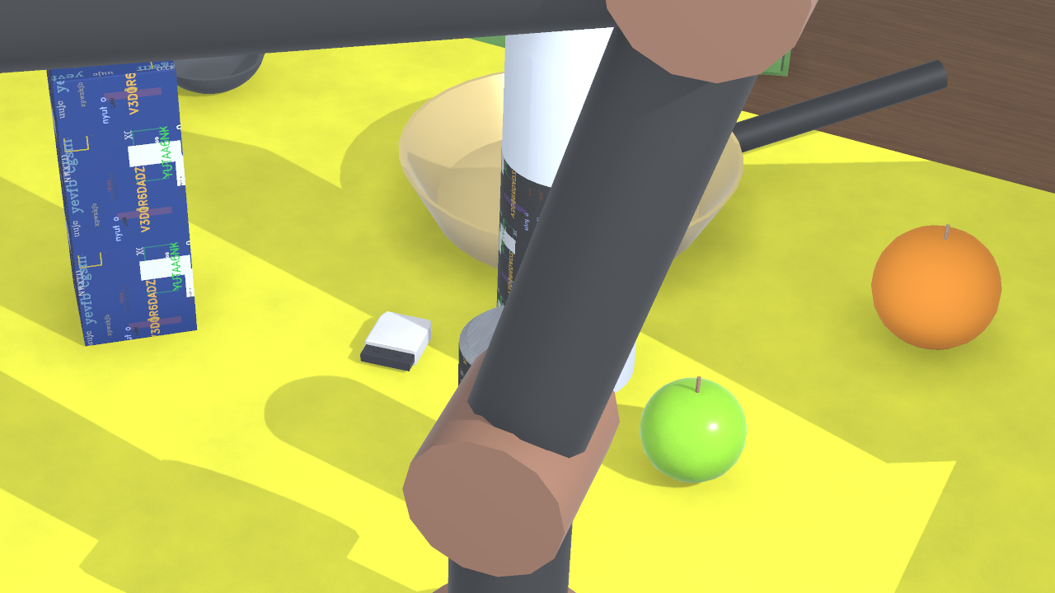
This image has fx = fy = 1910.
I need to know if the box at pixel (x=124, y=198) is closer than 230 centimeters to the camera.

Yes

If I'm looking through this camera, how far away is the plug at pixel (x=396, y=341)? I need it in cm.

119.6

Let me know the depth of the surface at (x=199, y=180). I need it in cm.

136.2

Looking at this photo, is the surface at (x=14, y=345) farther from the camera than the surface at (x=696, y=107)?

Yes

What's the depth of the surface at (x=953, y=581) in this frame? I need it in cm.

105.5

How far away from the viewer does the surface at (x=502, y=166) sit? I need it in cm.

111.4

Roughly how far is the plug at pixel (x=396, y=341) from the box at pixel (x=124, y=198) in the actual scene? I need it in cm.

18.9

